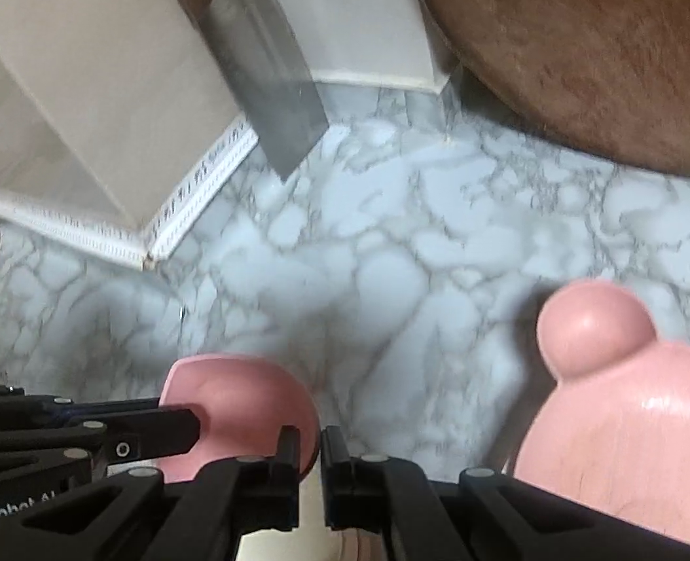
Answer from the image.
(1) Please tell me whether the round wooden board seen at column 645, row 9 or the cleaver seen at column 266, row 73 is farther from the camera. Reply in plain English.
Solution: That's the cleaver.
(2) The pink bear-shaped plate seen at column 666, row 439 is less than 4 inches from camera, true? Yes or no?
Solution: No
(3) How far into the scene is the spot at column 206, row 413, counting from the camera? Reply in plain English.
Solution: I'd say 6.8 inches.
